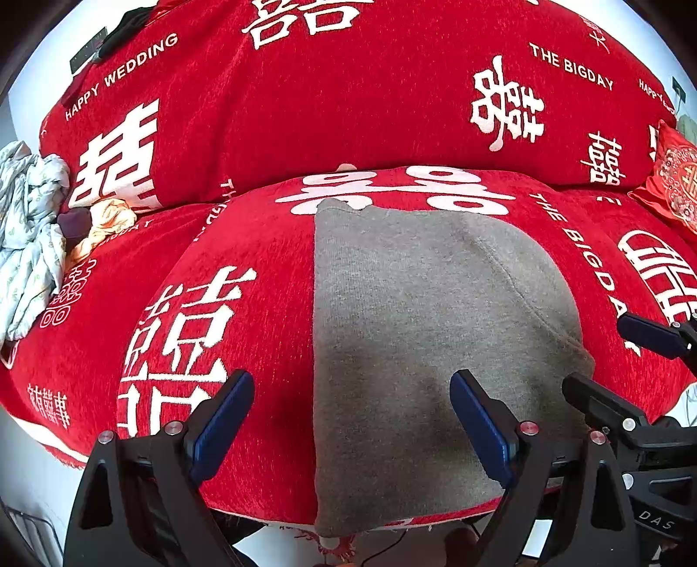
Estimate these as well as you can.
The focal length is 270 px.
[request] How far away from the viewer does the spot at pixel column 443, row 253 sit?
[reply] 21 cm.
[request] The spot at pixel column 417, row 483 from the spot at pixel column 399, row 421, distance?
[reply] 4 cm.
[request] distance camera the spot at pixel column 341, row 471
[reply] 12 cm.
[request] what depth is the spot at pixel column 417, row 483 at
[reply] 11 cm.
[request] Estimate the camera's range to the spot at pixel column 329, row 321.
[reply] 17 cm.
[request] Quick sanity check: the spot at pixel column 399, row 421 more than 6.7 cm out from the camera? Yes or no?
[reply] Yes.
